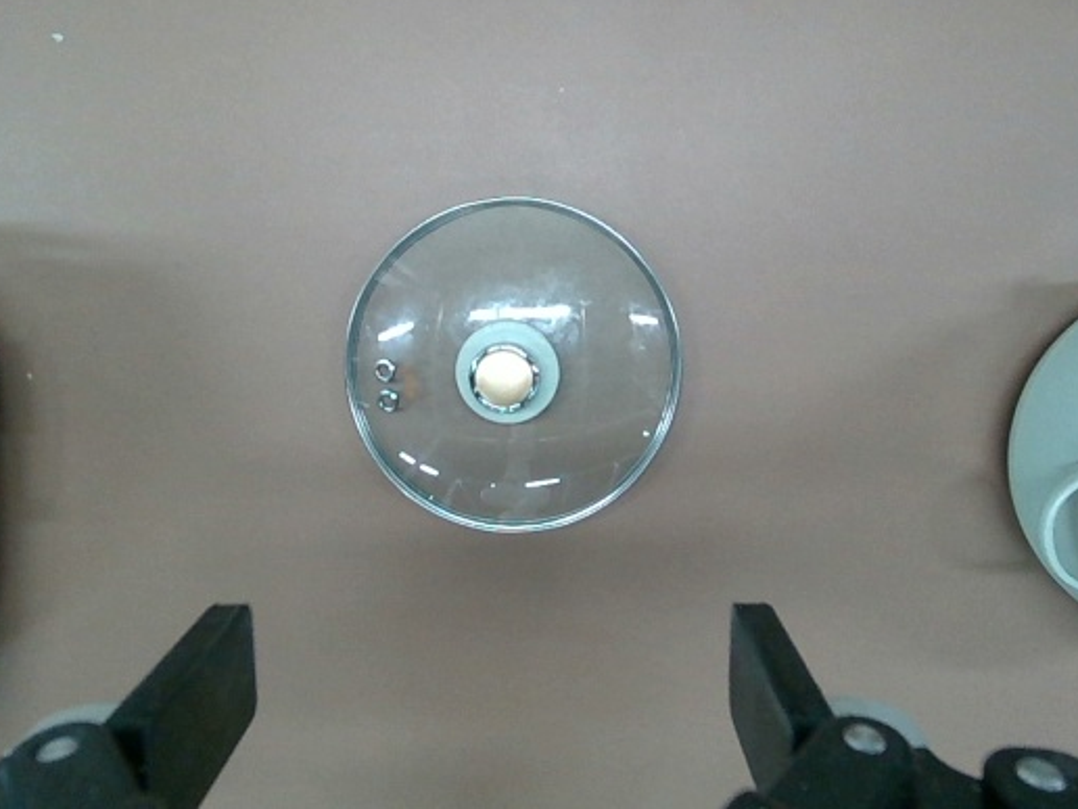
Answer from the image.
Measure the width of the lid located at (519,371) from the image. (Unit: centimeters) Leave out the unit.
23.9
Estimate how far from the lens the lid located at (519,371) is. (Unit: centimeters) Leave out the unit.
53.7
